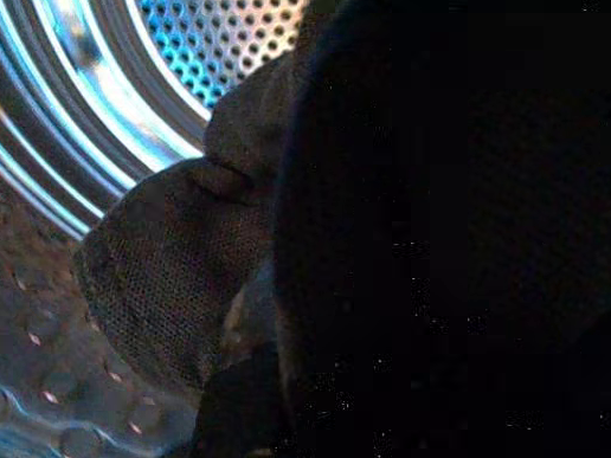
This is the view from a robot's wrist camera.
By what amount is the point at <191, 56> deeper than the point at <587, 394>, in cm?
34.8
Estimate the camera's range to the point at <44, 11>. (Unit: cm)
38.2
Based on this photo, what's the distance between the point at <39, 66> and the point at <44, 11>, in cm?
4.4
Please estimate how far the point at <33, 134> lies from the point at <12, 178>. (Unit: cm)
4.1
What distance separates the point at <71, 104> from the camera, in cm?
40.8
